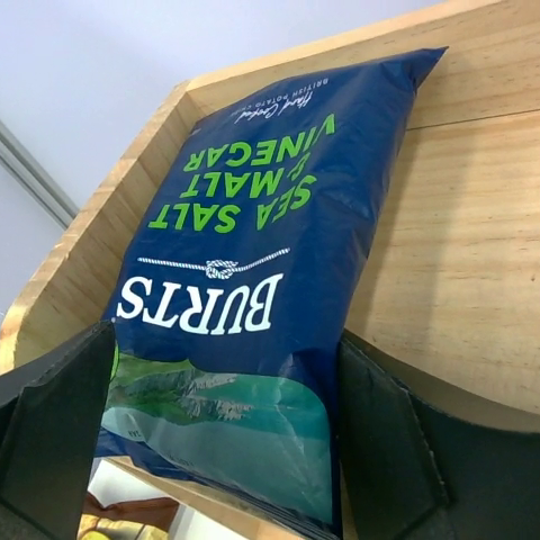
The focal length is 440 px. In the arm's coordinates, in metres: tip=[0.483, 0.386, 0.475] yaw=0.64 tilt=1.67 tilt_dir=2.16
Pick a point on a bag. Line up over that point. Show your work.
Bag: pixel (245, 255)
Spot straight below the gripper: (214, 332)
Offset right in the picture: about 0.017 m
Offset up in the picture: about 0.018 m
Picture right, in the arm's axes = (cos(yaw), sin(yaw)) = (cos(0.64), sin(0.64)) = (0.802, 0.597)
Picture up, in the arm's axes = (-sin(yaw), cos(yaw)) = (-0.597, 0.802)
Move = offset right * picture right + offset up * picture up = 0.017 * (0.802, 0.597) + 0.018 * (-0.597, 0.802) = (0.003, 0.025) m
New position = tip + move = (0.483, 0.386) + (0.003, 0.025) = (0.486, 0.411) m
Length of the move = sqrt(0.003^2 + 0.025^2) = 0.025 m
Already lined up (within 0.02 m)? 0.025 >= 0.02, so no
